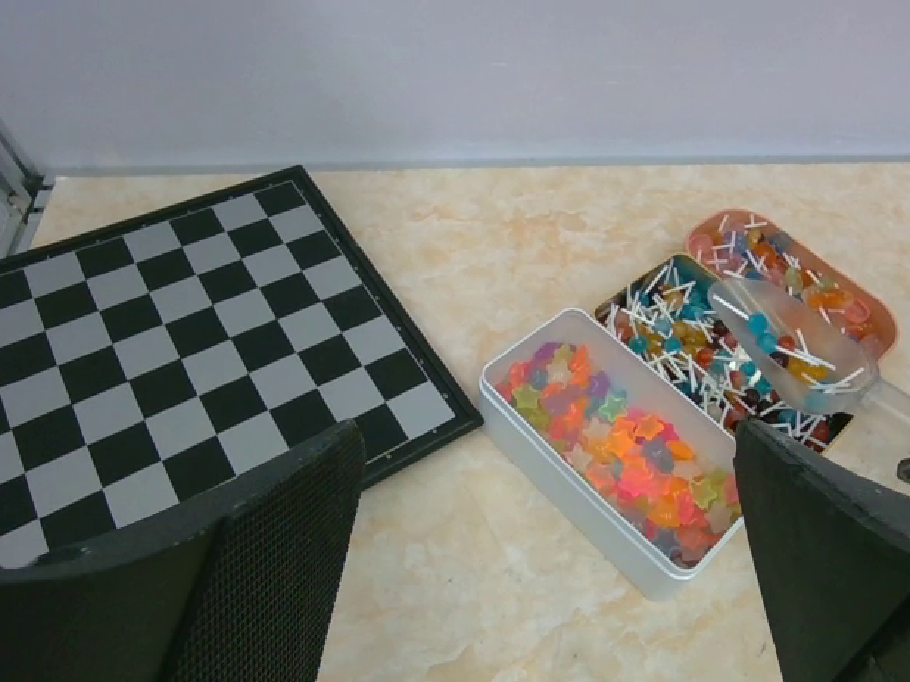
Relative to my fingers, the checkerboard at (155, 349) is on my left.
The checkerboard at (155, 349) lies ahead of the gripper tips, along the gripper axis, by 215 millimetres.
